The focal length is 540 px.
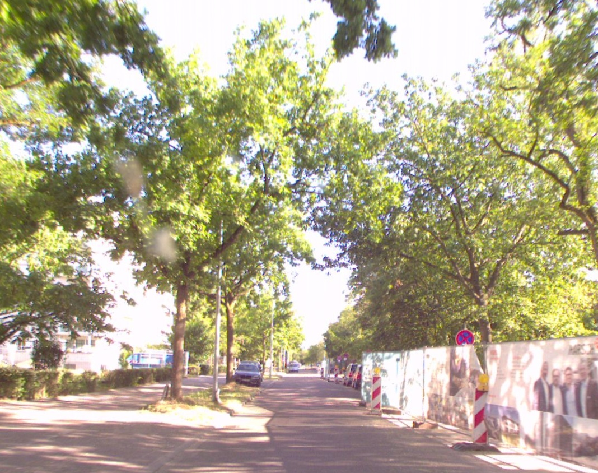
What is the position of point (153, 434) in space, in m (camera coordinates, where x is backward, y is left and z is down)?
(-10.47, 2.94, 3.90)

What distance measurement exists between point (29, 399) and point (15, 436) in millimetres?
8842

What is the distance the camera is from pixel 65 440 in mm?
9261

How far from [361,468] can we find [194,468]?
2.49 meters

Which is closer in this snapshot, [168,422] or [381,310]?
[168,422]

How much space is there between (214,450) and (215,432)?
103 inches

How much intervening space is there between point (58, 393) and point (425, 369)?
13.5 meters

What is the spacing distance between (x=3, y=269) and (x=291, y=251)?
12961mm

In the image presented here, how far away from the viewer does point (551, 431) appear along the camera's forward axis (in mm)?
7384

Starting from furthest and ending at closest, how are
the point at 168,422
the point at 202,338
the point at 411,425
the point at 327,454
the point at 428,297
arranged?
1. the point at 202,338
2. the point at 428,297
3. the point at 411,425
4. the point at 168,422
5. the point at 327,454

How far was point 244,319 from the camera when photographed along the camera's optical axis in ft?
192

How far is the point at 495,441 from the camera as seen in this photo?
1065cm

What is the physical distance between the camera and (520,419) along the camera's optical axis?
8.21 metres

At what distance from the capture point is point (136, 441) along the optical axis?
944cm

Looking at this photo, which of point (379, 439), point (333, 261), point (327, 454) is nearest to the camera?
point (327, 454)

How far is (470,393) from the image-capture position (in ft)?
33.6

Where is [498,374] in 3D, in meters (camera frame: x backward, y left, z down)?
(-9.18, -3.53, 2.37)

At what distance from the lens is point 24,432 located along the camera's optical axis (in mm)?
9840

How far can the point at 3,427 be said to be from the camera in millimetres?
10362

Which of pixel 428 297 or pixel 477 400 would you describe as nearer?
pixel 477 400

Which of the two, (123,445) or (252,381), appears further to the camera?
(252,381)

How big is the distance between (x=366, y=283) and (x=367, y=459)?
33402 millimetres

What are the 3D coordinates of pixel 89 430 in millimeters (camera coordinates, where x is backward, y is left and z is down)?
(-10350, 4153, 3765)
